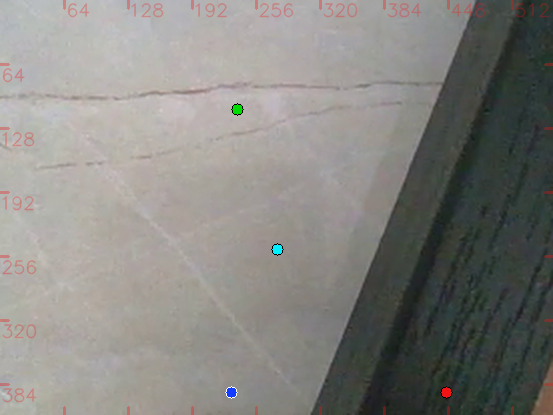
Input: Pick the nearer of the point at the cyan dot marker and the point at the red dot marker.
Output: point at the red dot marker
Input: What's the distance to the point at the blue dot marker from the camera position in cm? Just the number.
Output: 10.5
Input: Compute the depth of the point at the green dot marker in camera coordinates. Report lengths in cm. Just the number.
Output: 10.7
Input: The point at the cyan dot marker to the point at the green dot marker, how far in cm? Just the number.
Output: 1.9
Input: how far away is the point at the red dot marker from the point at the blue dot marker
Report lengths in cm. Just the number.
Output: 3.6
